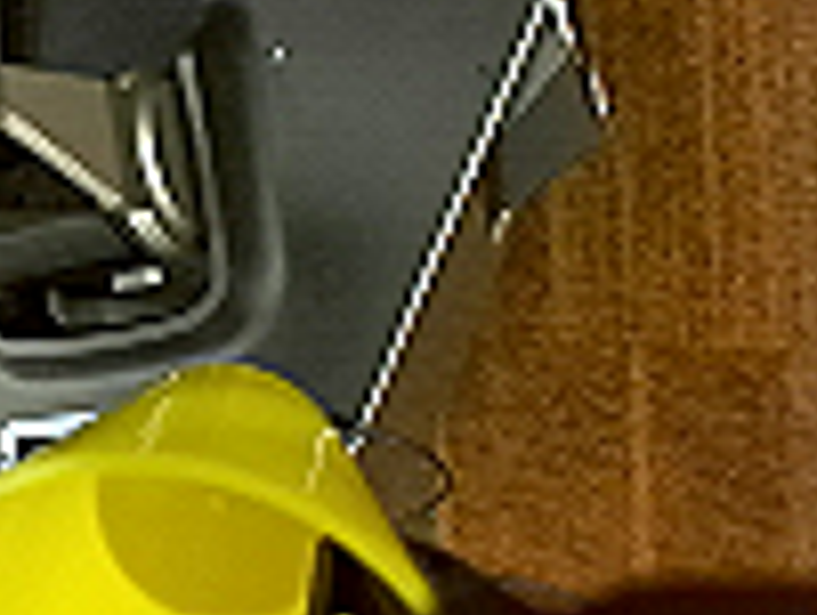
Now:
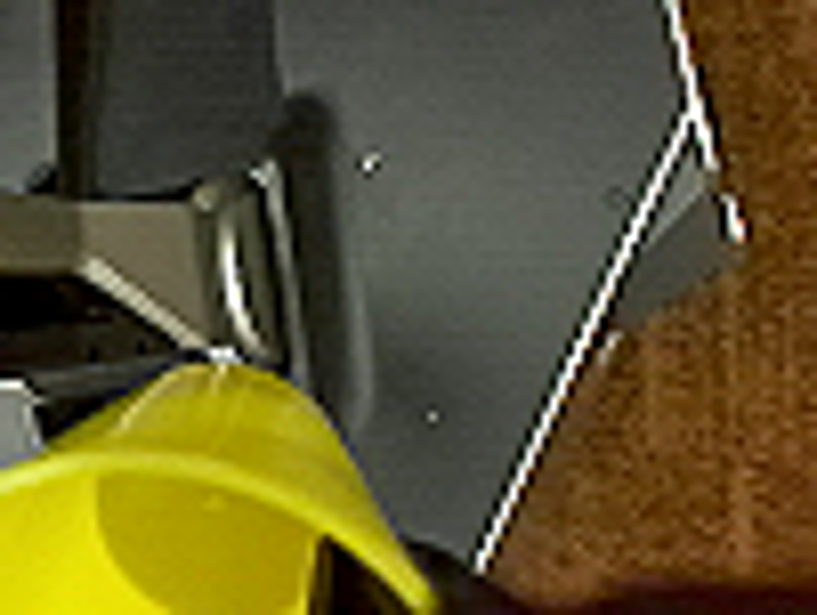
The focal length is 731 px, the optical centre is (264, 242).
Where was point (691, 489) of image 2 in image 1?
[594, 374]
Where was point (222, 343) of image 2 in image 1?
[141, 206]
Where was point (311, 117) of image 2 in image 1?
[225, 18]
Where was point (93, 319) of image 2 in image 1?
[15, 173]
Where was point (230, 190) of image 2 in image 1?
[148, 76]
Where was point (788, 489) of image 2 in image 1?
[677, 366]
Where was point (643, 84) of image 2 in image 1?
out of view
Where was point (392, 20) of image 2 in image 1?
out of view
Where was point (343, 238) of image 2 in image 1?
[253, 124]
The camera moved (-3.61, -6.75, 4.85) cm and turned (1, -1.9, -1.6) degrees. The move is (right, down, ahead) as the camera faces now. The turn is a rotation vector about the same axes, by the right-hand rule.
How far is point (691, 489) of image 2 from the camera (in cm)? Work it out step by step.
Match in image 1: (594, 374)
Lens distortion: small
With the camera's turn undone = (594, 374) rotated by (-1, 1.9, 1.6) degrees = (621, 399)
Shift in y = 399 - 489 = -90 px
Pixels from centre = 399 - 242 = 157 px
Depth = (focal length × move down - pixels from centre × move ahead) / shift = (731 × (-6.75) - 157 × 4.85) / (-90) = (-4934.25 - 761.45) / (-90) = -5695.7 / (-90) = 63.3 cm
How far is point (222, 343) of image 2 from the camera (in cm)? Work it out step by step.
Match in image 1: (141, 206)
Lens distortion: small
With the camera's turn undone = (141, 206) rotated by (-1, 1.9, 1.6) degrees = (167, 216)
Shift in y = 216 - 343 = -127 px
Pixels from centre = 216 - 242 = -26 px
Depth = (focal length × move down - pixels from centre × move ahead) / shift = (731 × (-6.75) - (-26) × 4.85) / (-127) = (-4934.25 - (-126.1)) / (-127) = -4808.15 / (-127) = 37.9 cm
